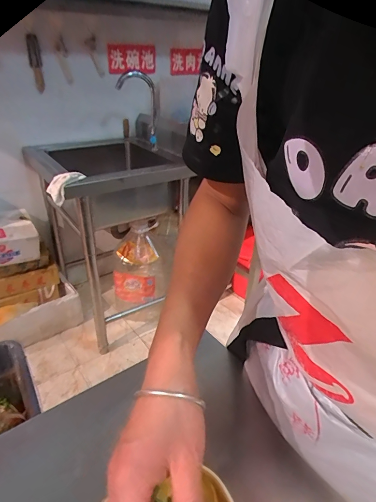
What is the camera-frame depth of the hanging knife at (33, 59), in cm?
146.1
